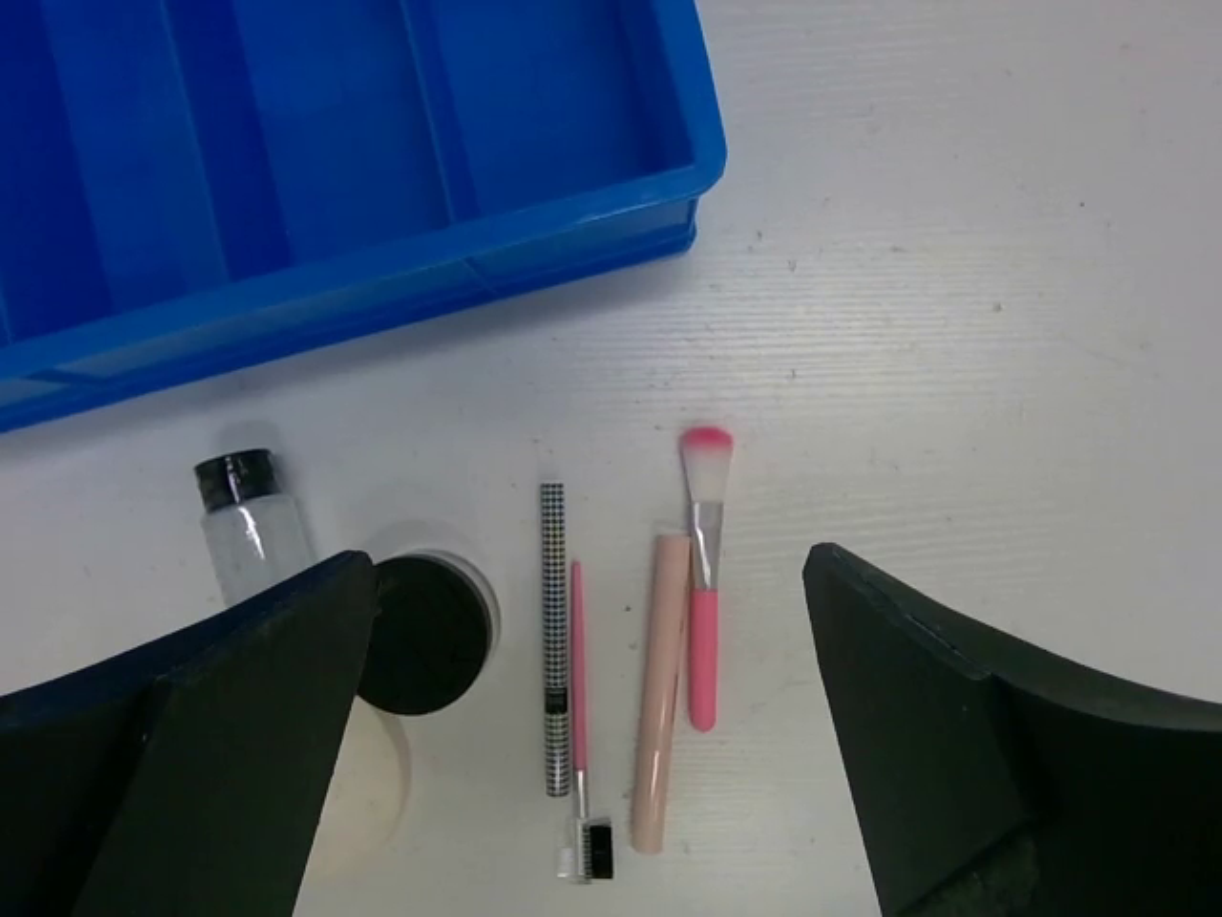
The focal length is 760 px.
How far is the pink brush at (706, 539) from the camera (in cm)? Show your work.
Physical span: about 12.4 cm
Endpoints: (706, 426), (706, 730)
Span in the image = 730 - 426 = 304 px
Depth = focal length * physical span / span in the image = 760 * 12.4 / 304 = 31.0 cm
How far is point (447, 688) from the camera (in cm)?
29.1
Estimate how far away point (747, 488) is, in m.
0.311
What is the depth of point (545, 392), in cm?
31.5
